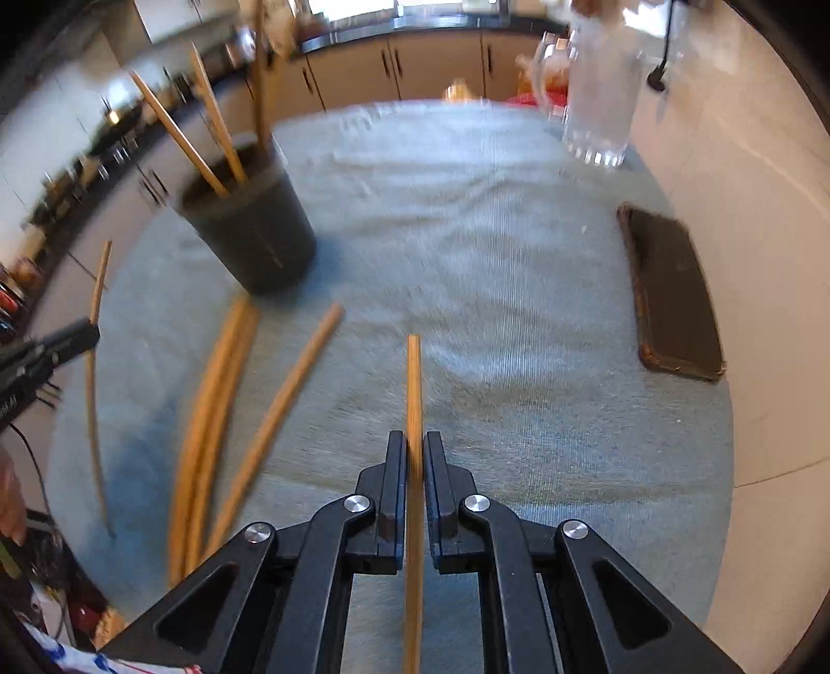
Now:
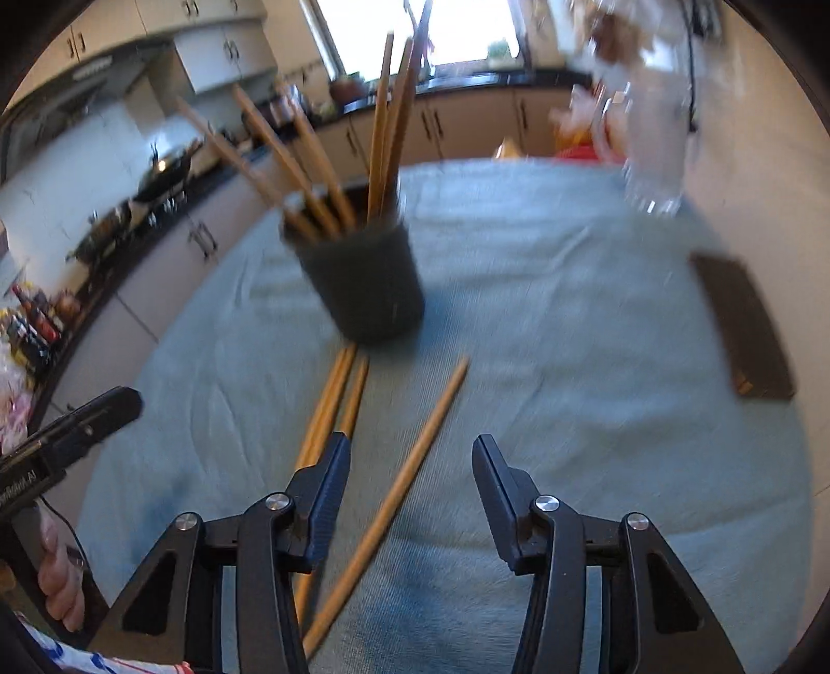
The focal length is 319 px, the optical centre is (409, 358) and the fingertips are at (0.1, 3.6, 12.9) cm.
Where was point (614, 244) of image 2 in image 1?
[530, 193]
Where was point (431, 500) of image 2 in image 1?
[295, 439]
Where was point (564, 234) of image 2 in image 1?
[473, 179]
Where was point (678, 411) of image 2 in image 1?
[563, 374]
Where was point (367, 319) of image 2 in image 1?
[256, 270]
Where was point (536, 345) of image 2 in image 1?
[412, 293]
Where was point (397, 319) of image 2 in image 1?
[283, 268]
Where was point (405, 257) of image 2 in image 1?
[290, 210]
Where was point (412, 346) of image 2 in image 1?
[297, 293]
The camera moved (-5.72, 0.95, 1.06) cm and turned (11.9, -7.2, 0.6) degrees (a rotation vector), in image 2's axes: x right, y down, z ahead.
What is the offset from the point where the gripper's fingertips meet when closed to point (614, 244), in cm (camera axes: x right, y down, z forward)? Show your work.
In image 1: (530, 193)
Lens distortion: too large to triangulate
Estimated depth: about 24.4 cm
Right of the camera: about 19.6 cm
Down from the camera: about -10.8 cm
Offset = (right, down, depth) - fingertips = (19.6, -10.8, 24.4) - (0.1, 3.6, 12.9) = (19.5, -14.4, 11.5) cm
Between the fingers? no
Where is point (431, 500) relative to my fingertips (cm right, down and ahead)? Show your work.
In image 1: (295, 439)
Lens distortion: too large to triangulate
Estimated depth: about 16.0 cm
Right of the camera: about 1.2 cm
Down from the camera: about 7.7 cm
Offset = (right, down, depth) - fingertips = (1.2, 7.7, 16.0) - (0.1, 3.6, 12.9) = (1.1, 4.1, 3.1) cm
Between the fingers? no
